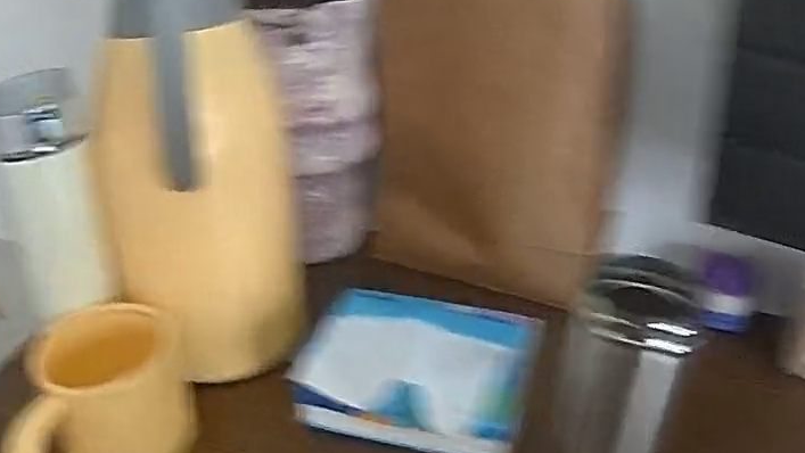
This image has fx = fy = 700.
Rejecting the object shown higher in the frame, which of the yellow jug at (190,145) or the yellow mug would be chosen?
The yellow mug.
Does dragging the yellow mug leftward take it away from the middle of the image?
Yes.
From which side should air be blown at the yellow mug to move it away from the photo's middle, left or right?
Right.
